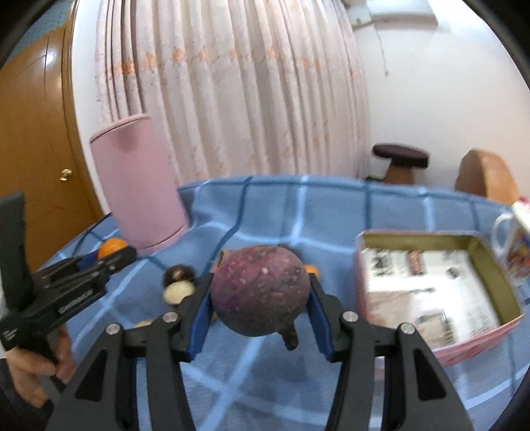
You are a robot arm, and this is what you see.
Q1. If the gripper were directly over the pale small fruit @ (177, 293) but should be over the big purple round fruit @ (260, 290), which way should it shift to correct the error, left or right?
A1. right

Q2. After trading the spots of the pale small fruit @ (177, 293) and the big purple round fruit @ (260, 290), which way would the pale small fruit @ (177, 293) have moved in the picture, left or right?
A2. right

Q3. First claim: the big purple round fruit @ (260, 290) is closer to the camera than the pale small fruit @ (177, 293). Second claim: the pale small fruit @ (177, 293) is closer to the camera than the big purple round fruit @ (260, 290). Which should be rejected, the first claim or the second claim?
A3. the second claim

